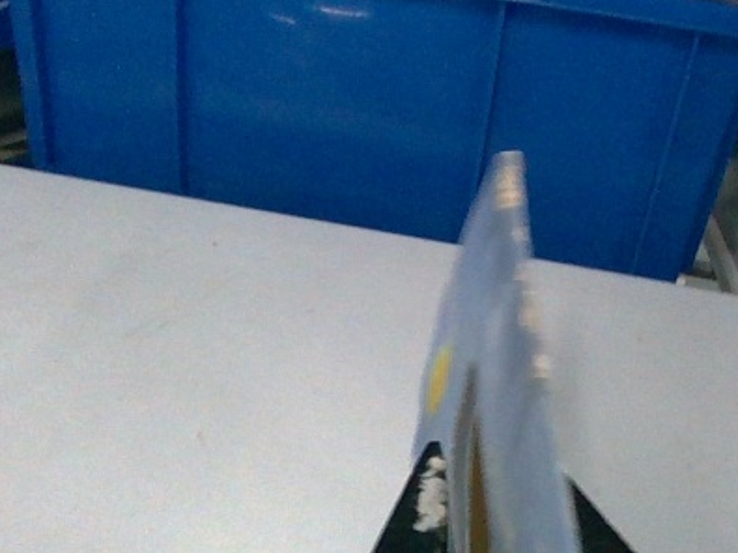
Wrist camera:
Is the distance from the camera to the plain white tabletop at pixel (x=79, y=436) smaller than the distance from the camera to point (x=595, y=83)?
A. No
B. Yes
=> B
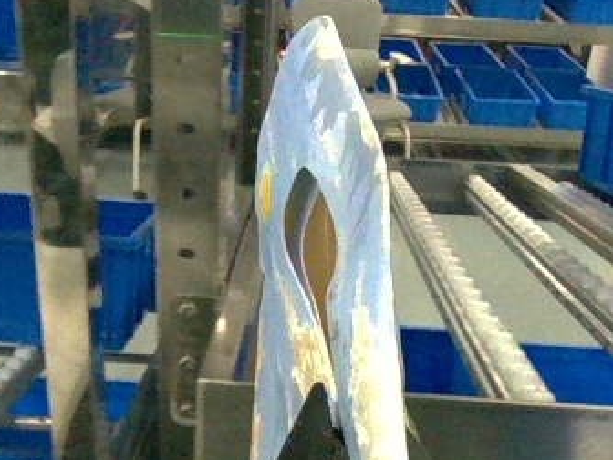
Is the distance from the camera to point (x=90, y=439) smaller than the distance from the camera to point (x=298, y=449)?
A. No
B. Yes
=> A
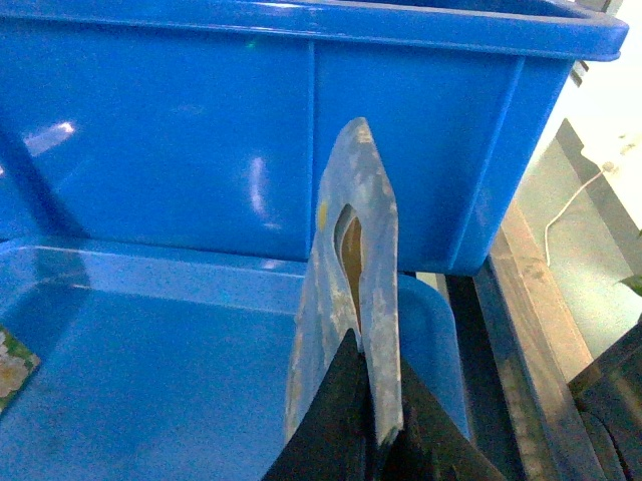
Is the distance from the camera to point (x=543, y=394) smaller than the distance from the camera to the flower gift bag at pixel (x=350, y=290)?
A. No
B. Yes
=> A
